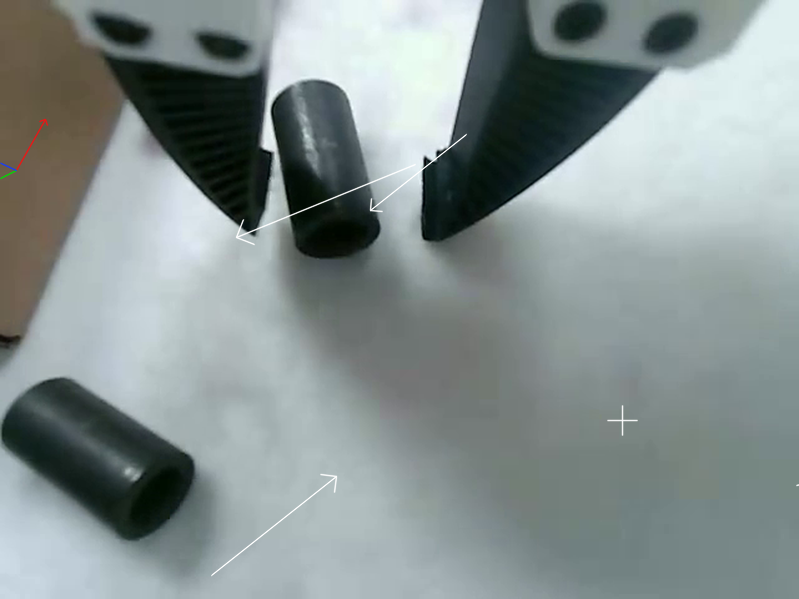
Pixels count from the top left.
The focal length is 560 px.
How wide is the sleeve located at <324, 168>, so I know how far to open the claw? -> Approx. 0.7 inches
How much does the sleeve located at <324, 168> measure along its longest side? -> Approx. 1.5 inches
